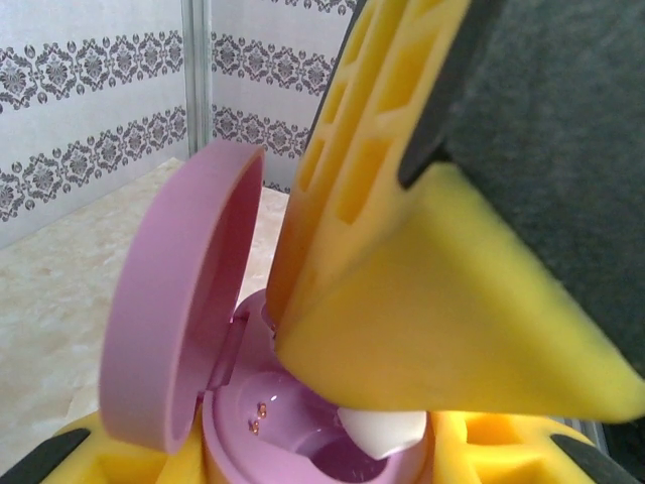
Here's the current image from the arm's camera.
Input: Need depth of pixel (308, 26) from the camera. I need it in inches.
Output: 26.0 inches
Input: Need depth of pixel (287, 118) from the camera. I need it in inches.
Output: 29.9 inches
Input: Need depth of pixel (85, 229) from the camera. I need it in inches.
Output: 23.0 inches
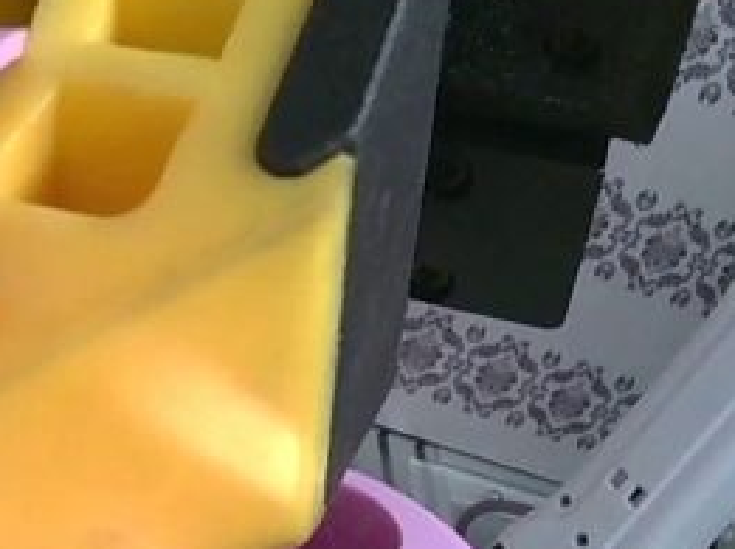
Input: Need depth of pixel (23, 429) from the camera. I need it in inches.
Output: 2.4 inches
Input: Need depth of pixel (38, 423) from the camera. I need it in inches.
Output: 2.4 inches
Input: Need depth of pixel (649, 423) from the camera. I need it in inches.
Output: 17.9 inches
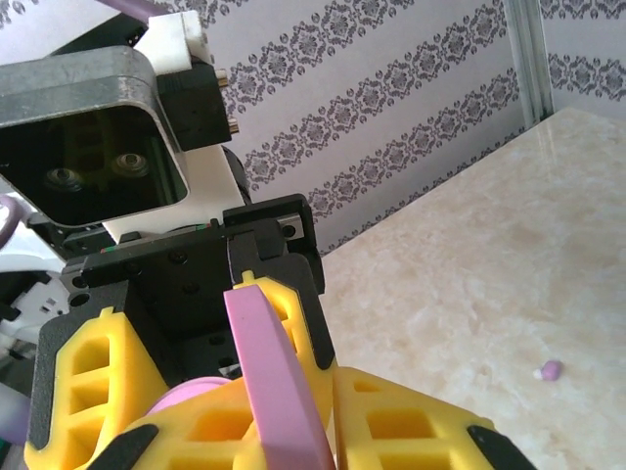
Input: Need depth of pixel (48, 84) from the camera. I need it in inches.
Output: 3.5 inches
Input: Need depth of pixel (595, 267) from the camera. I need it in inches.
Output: 18.9 inches
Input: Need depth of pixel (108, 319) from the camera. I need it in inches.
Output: 4.6 inches
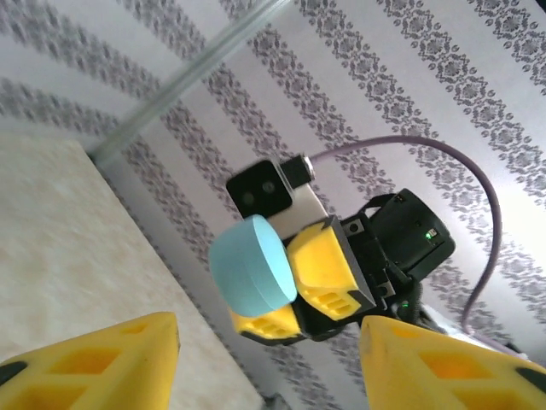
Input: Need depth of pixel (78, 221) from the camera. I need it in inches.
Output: 23.5 inches
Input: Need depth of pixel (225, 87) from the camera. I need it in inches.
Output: 30.6 inches
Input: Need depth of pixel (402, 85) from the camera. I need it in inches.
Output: 28.0 inches
